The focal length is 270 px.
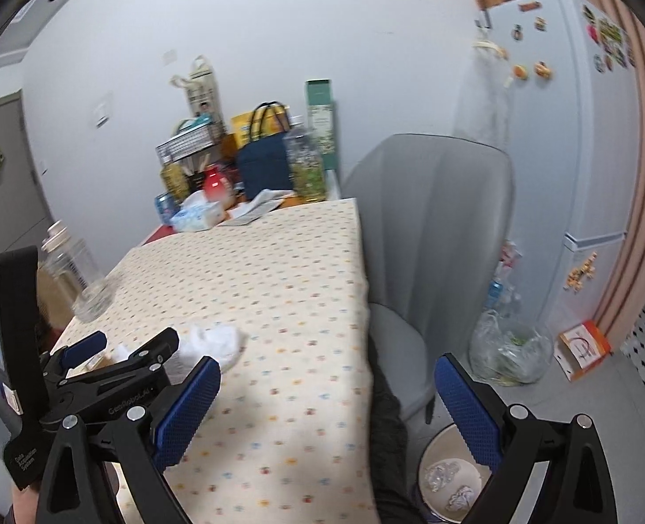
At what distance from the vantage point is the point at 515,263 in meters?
0.959

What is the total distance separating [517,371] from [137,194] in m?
1.803

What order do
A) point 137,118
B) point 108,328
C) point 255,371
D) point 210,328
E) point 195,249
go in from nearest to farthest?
1. point 255,371
2. point 210,328
3. point 108,328
4. point 195,249
5. point 137,118

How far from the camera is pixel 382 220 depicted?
26.44 inches

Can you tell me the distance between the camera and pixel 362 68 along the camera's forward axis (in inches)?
32.80

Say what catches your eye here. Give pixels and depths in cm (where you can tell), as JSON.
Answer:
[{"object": "bin", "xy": [432, 458]}, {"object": "fridge", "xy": [591, 153]}, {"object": "grey chair", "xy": [432, 241], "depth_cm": 55.4}, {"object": "clear plastic bag", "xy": [509, 352]}]

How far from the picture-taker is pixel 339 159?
104.0cm

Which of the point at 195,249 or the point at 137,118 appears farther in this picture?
the point at 137,118

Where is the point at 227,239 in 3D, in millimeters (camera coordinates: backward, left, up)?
(-600, 220, 55)

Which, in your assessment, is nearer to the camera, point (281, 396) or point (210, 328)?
point (281, 396)

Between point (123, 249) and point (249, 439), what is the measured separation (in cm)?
150.8

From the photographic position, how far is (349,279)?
1.303ft

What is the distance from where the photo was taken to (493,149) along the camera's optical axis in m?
0.403

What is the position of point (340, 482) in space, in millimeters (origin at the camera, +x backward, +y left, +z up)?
(-166, -14, -177)

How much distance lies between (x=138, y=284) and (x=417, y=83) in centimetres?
113.9

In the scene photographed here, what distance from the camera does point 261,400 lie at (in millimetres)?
246

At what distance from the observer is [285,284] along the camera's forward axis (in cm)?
41.0

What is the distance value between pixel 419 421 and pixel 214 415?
0.838m
